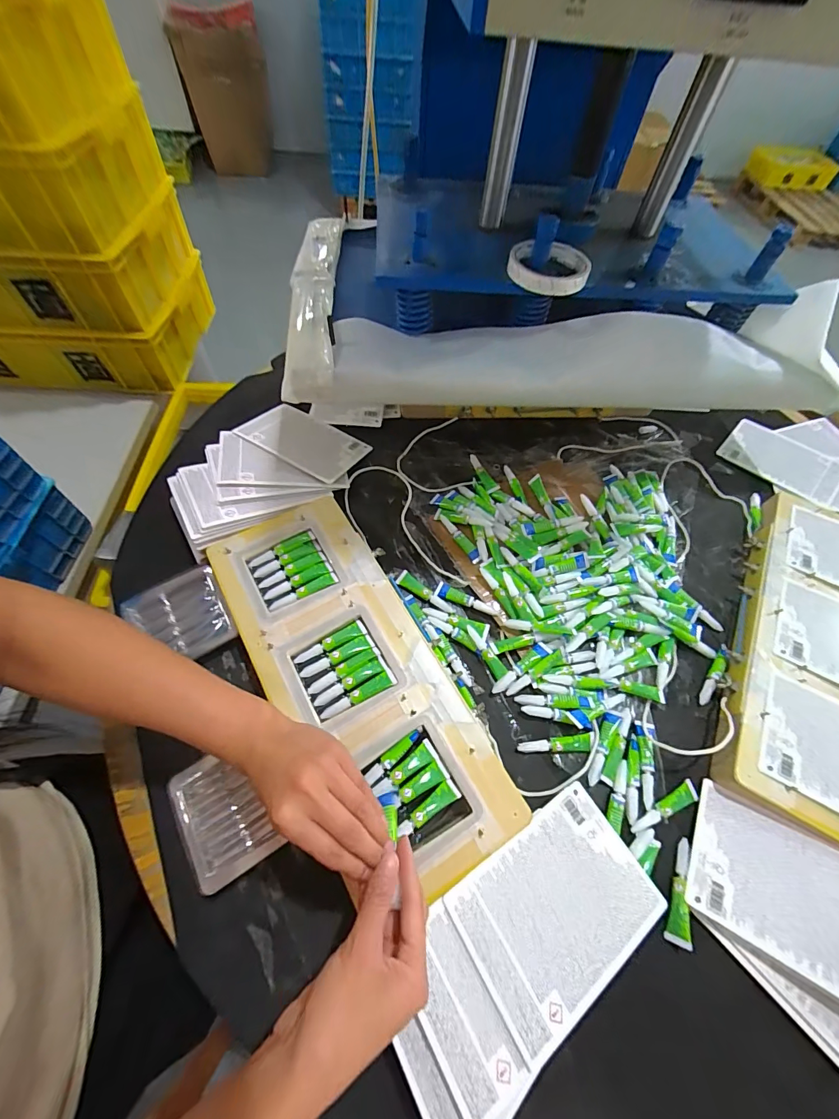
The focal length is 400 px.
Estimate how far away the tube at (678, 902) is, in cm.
37.3
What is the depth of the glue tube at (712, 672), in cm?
47.5
